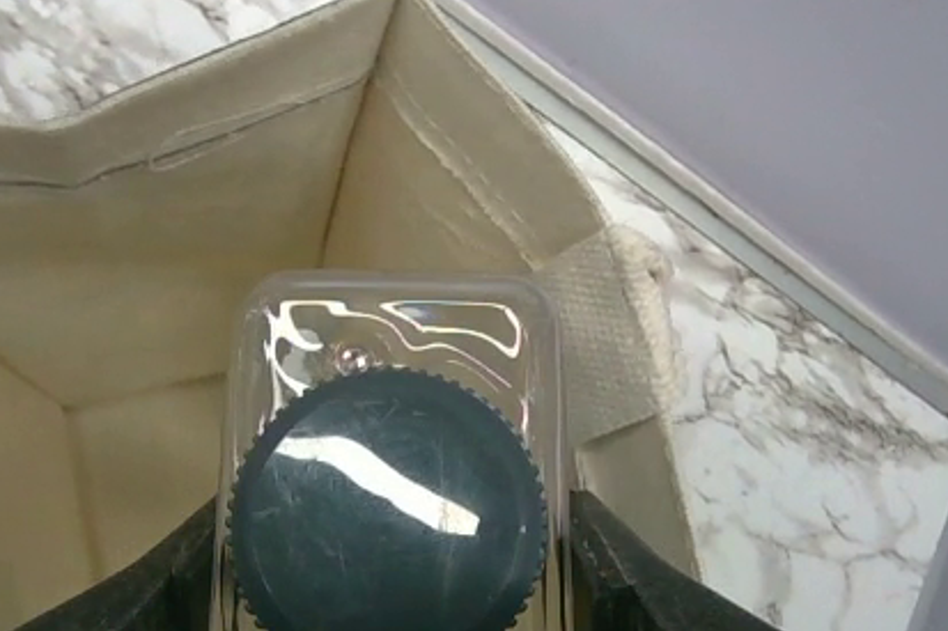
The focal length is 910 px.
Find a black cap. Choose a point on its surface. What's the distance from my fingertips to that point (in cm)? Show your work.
Where the fingertips would meet: at (403, 503), depth ~ 14.9 cm
Black cap: at (386, 535), depth ~ 9.5 cm
Ahead = object depth - fingertip depth = 9.5 - 14.9 = -5.4 cm
Right of the fingertips ~ 0.1 cm
Down from the fingertips ~ -0.3 cm
Straight-line distance = sqrt(ahead**2 + right**2 + down**2) = sqrt((-5.4)**2 + 0.1**2 + (-0.3)**2) = 5.4 cm
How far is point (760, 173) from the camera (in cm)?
54.5
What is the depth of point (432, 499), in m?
0.096
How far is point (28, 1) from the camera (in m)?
0.460
